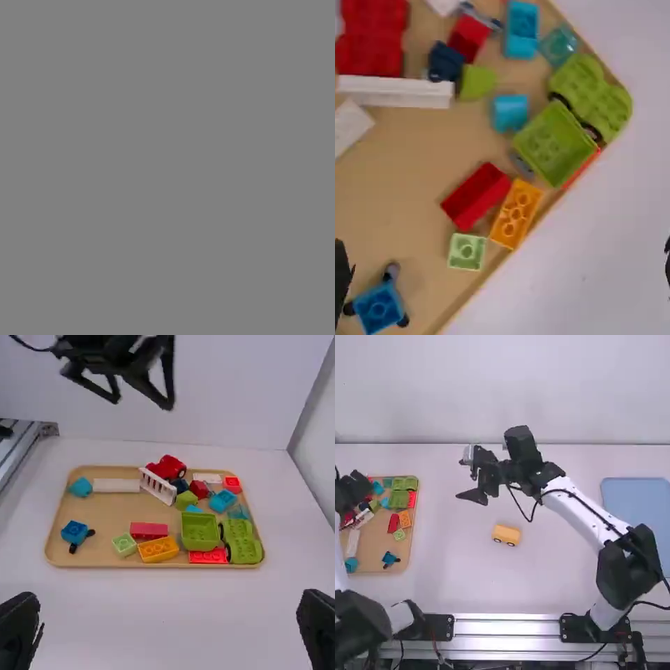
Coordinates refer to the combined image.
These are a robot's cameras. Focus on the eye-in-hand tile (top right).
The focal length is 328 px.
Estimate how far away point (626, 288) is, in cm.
36.7
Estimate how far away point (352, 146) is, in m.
0.307
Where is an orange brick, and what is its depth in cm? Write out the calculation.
Location: (516, 213)
Edge pixels: (501, 245), (530, 184)
Span in pixels = √((530 − 501)² + (245 − 184)²) = 68 px
Physical span ≈ 6.5 cm
Distance = focal length × physical span / span in pixels = 328 × 6.5 / 68 = 31.4 cm
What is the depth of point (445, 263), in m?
0.319
